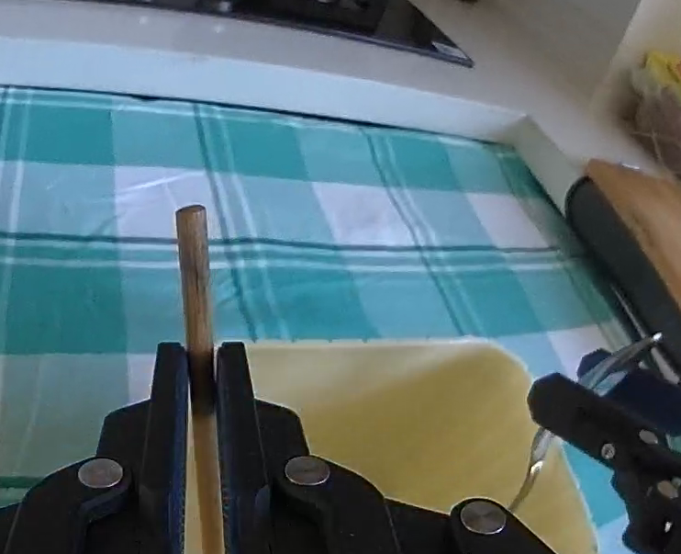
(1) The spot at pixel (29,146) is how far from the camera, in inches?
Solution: 15.0
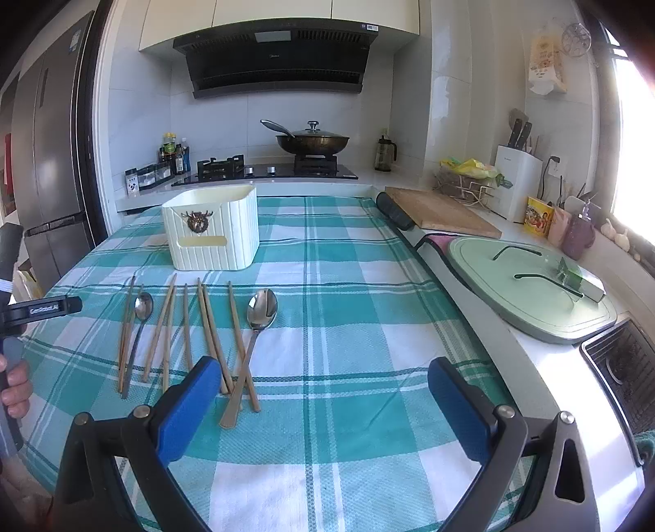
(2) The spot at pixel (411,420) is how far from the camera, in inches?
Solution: 8.1
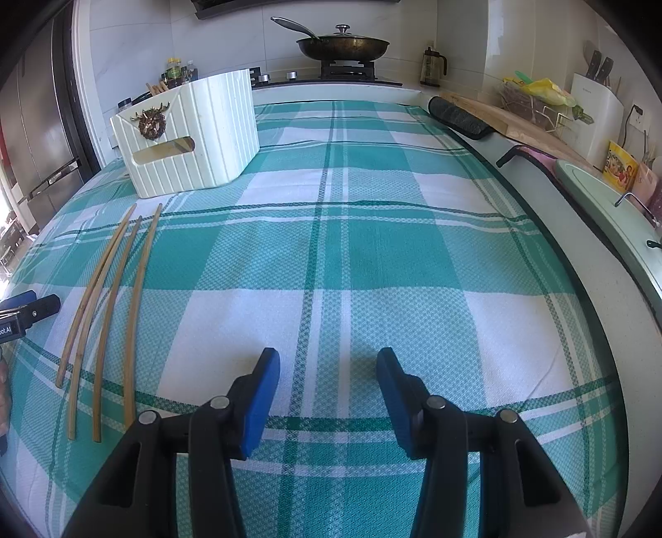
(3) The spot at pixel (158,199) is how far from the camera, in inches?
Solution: 9.5
